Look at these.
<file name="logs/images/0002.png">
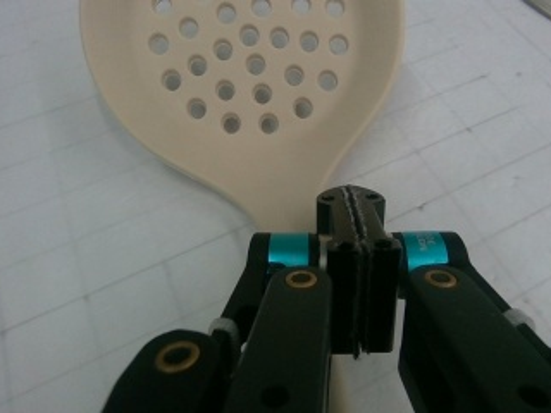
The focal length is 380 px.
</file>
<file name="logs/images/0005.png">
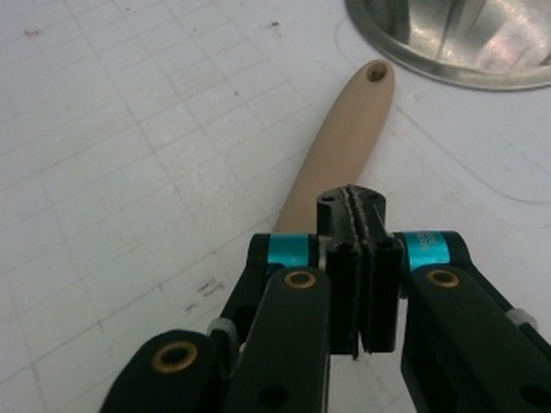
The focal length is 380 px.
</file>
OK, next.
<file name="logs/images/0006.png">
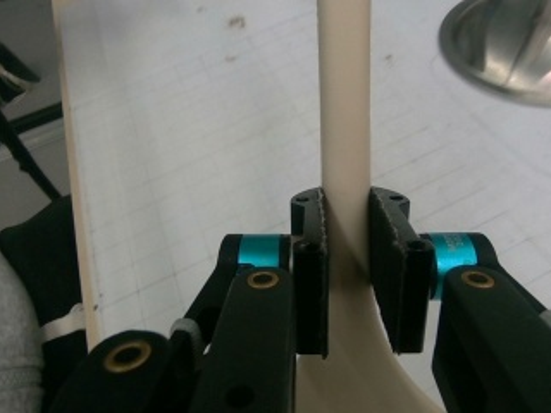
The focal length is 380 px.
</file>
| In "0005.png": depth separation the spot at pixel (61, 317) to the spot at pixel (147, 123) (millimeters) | 39 |
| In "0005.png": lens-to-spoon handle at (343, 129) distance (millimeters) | 145 |
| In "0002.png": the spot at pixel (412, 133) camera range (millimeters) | 136 |
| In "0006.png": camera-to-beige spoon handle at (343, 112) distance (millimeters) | 95 |
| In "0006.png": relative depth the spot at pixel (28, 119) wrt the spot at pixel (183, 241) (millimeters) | 1173 |
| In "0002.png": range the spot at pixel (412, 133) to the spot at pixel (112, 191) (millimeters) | 109 |
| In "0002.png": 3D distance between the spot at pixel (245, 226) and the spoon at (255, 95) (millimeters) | 41 |
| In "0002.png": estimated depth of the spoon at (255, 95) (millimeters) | 116 |
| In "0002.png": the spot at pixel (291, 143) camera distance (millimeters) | 113 |
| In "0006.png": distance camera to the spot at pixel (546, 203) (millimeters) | 201 |
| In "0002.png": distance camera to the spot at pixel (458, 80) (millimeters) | 147 |
